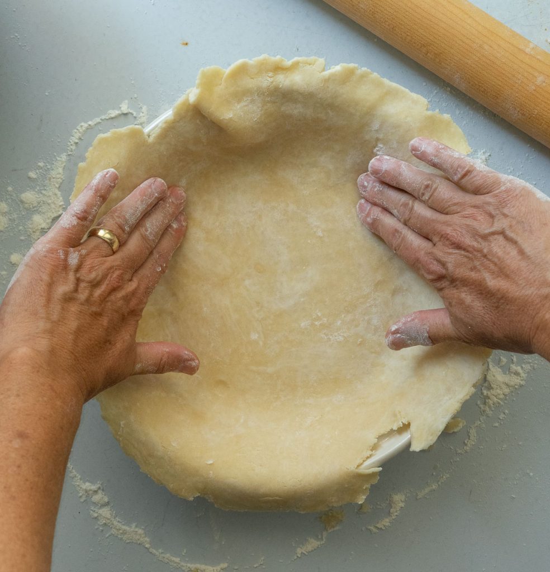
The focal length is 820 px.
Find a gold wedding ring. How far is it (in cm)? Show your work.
Location: (104, 237)
Edge pixels: (90, 228), (119, 245)
Size in the image = √((119 - 90)² + (245 - 228)²) = 34 px
Physical size ≈ 2.1 cm
Depth = focal length × physical size / size in the image = 820 × 2.1 / 34 = 50.6 cm
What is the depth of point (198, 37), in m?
0.62
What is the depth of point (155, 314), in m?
0.58
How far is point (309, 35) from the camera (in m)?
0.63
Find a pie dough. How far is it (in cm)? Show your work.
Location: (279, 289)
Edge pixels: (279, 60), (279, 509)
Size in the image = 509 - 60 = 449 px
Physical size ≈ 31.3 cm
Depth = focal length × physical size / size in the image = 820 × 31.3 / 449 = 57.2 cm
